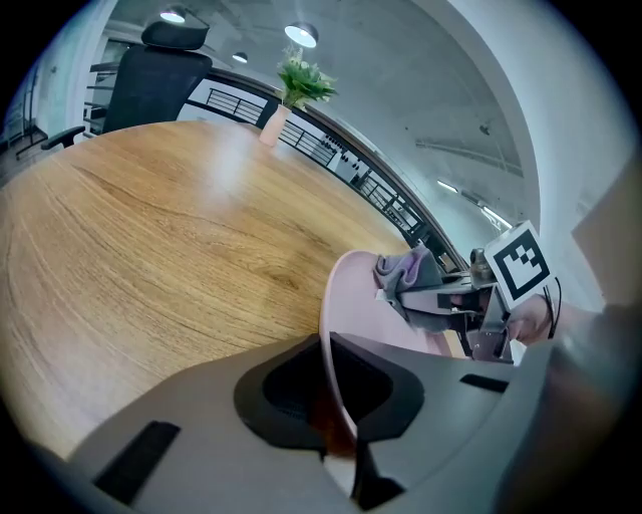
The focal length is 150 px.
How far does the spot at [420, 289] lie from the point of view of this shot? Reply in plain English.
The distance from the camera to the spot at [420, 289] is 179 millimetres.
What's the camera's distance to the spot at [389, 253]? Reply in plain English.
The depth of the spot at [389, 253] is 401 millimetres.
what is distance between the spot at [415, 134] and the spot at [193, 305]
Reply in plain English.
Straight-line distance, the spot at [415, 134] to the spot at [193, 305]: 5892 millimetres.
Find the real distance, not the image one, between the spot at [299, 131] and the spot at [420, 289]. Reply in plain English.
A string stretched from the spot at [299, 131] to the spot at [420, 289] would measure 5635 millimetres.
Distance of the spot at [415, 134] from the lens? Reply in plain English.
The z-distance from the camera to the spot at [415, 134] is 3378 millimetres.
Distance of the spot at [299, 131] from the lens? Reply in plain English.
The camera sees the spot at [299, 131] at a depth of 3935 millimetres.
